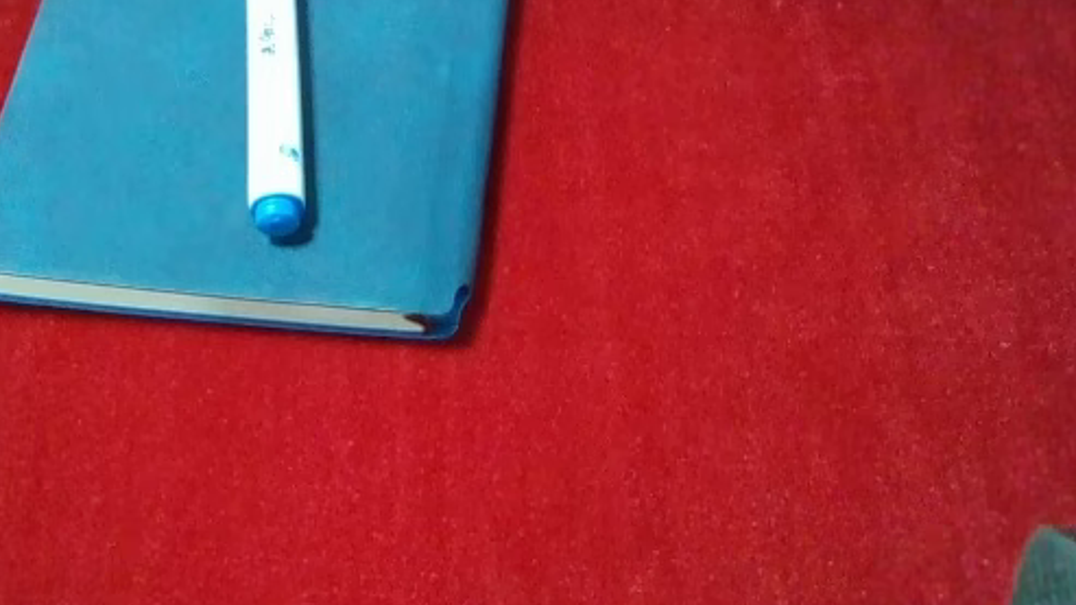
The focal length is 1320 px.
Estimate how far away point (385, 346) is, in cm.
38.2
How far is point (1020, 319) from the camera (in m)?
0.38
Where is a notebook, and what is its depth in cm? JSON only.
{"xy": [125, 119], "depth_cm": 40.9}
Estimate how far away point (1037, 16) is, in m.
0.44
